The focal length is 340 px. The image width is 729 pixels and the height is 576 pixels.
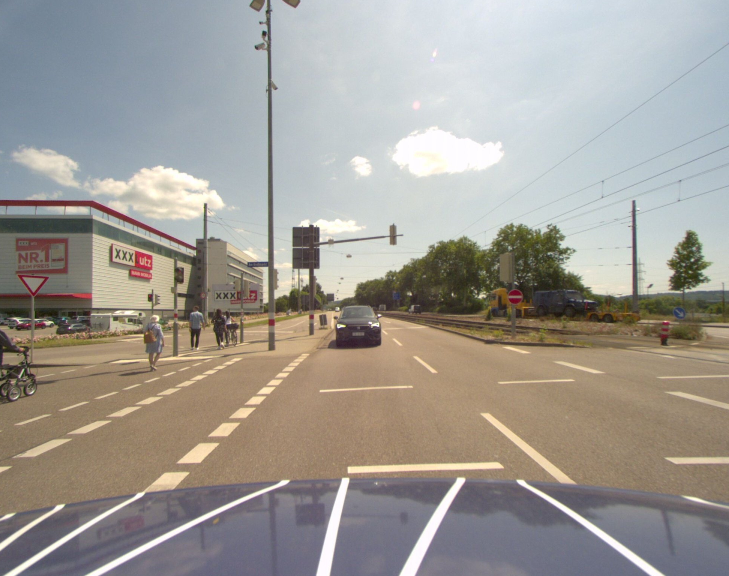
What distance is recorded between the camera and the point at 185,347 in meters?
16.5

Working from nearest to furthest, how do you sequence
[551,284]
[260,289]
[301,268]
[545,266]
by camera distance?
1. [301,268]
2. [551,284]
3. [545,266]
4. [260,289]

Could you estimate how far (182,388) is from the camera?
7255 mm

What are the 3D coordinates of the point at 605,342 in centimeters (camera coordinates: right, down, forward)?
(990, 227, 1458)

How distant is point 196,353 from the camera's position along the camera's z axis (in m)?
13.7

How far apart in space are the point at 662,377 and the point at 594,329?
16669 mm

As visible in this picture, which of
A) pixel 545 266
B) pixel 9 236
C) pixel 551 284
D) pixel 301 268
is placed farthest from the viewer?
pixel 9 236

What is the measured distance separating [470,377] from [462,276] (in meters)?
66.3

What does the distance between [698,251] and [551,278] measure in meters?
16.2

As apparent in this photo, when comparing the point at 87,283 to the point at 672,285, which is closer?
the point at 672,285

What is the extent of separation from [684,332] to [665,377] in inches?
391

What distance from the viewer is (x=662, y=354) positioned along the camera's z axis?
1083cm

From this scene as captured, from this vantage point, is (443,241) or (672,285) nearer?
(672,285)

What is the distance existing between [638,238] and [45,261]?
352ft

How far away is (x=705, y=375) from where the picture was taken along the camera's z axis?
25.1 ft

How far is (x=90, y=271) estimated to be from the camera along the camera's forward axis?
245 feet

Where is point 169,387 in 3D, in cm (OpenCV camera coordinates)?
(-447, 227, 742)

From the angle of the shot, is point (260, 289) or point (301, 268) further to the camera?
point (260, 289)

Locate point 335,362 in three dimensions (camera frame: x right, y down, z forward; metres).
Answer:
(-0.93, 2.29, 10.33)

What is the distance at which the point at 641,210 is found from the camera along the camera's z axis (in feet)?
122

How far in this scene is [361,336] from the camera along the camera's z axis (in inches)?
538

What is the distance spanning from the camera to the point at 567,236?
5482 centimetres

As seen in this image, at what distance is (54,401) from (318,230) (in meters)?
14.8
